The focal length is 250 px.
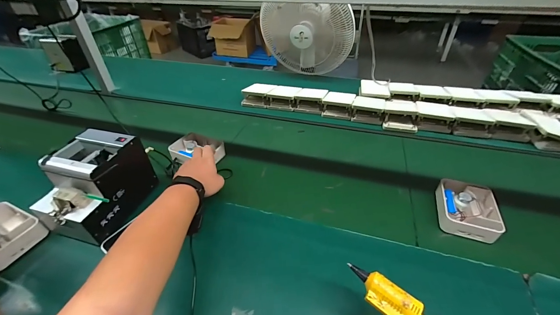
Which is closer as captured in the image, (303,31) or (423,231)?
(423,231)

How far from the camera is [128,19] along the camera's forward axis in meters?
2.02

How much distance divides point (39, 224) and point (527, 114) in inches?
51.68

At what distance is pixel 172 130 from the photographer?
0.85m

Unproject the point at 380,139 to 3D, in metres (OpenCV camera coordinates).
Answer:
(0.305, -0.054, 0.764)

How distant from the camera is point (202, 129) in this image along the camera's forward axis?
33.02 inches

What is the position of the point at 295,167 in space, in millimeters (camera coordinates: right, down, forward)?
(42, 26, 679)

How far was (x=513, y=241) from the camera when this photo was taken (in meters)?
0.56

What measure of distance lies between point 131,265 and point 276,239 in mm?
264

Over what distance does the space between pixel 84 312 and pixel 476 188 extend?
70.3cm

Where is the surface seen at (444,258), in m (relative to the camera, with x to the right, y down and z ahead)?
(0.297, 0.182, 0.453)

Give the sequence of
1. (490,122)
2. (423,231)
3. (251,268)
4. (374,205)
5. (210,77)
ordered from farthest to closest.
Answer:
(210,77) → (490,122) → (374,205) → (423,231) → (251,268)

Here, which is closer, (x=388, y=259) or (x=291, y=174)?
(x=388, y=259)

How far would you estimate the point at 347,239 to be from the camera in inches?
18.97

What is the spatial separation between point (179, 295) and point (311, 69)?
1104 mm

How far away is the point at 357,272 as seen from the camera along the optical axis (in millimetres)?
355

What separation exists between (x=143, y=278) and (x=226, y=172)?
389 mm

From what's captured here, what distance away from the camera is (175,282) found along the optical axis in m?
0.43

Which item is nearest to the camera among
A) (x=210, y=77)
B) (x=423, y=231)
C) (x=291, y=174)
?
(x=423, y=231)

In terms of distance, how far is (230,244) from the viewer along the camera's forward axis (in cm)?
46.6

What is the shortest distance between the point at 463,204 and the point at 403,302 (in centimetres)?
32.5

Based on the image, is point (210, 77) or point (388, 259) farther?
point (210, 77)

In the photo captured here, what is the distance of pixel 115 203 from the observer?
1.637 ft
